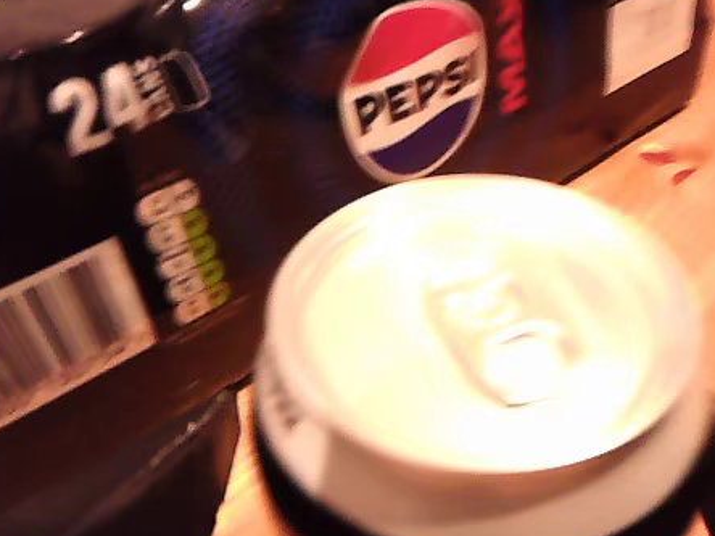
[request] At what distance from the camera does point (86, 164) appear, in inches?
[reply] About 6.8 in
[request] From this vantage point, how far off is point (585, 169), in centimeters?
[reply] About 31.3 cm
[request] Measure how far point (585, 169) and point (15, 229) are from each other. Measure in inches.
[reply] About 9.1 in
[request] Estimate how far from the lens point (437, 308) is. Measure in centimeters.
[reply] About 9.2 cm
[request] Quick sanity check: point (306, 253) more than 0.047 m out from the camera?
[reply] Yes
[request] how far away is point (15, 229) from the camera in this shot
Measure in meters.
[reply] About 0.168 m
